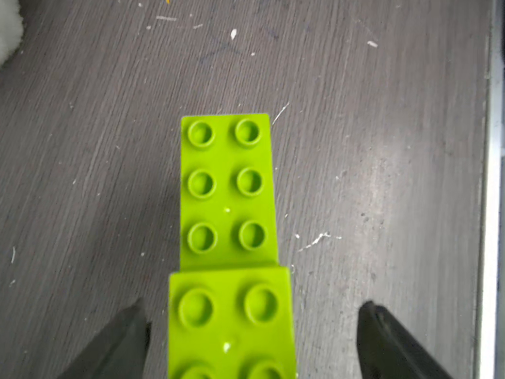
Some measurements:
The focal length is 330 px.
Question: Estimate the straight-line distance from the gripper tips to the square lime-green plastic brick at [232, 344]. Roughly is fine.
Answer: Roughly 16 millimeters

